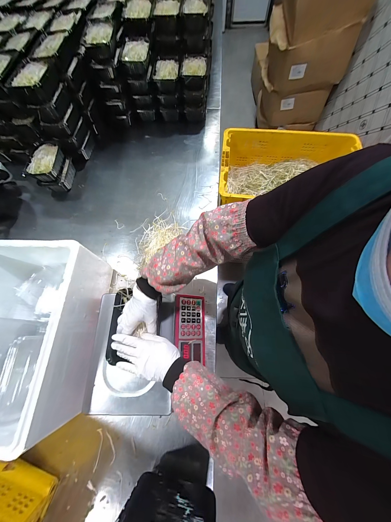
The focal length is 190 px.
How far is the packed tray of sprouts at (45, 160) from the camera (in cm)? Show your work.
Endpoints: (56, 144), (39, 180)
Actual size: about 16.3 cm
Apparent size = sqrt((56 - 39)^2 + (180 - 144)^2) = 40 px
Depth = focal length * actual size / apparent size = 190 * 16.3 / 40 = 77.4 cm
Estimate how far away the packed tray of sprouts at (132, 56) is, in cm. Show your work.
Endpoints: (134, 39), (134, 78)
Actual size: about 16.7 cm
Apparent size = 78 - 39 = 39 px
Depth = focal length * actual size / apparent size = 190 * 16.7 / 39 = 81.4 cm
